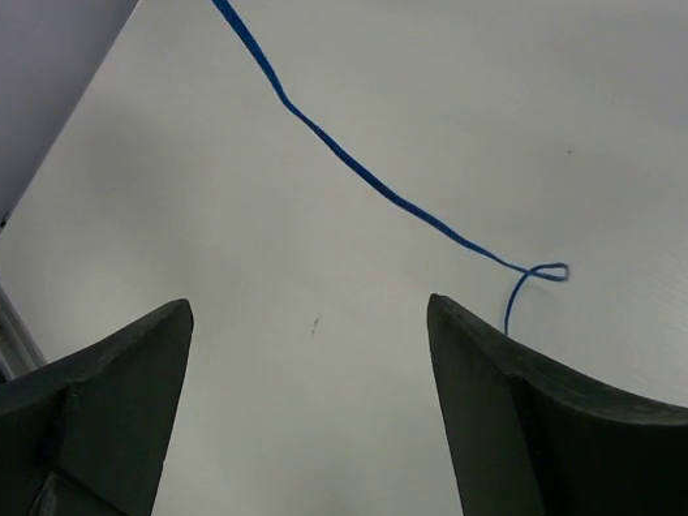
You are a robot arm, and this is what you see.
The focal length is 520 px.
the point at (558, 289) camera depth - 26.9 centimeters
the point at (558, 289) → the point at (551, 351) length - 3.2 centimeters
depth order the point at (97, 385) vs the point at (28, 216) - farther - The point at (28, 216)
direct distance the point at (557, 98)–the point at (28, 216) - 53.8 centimeters
the point at (383, 54) depth from viewpoint - 36.8 centimeters
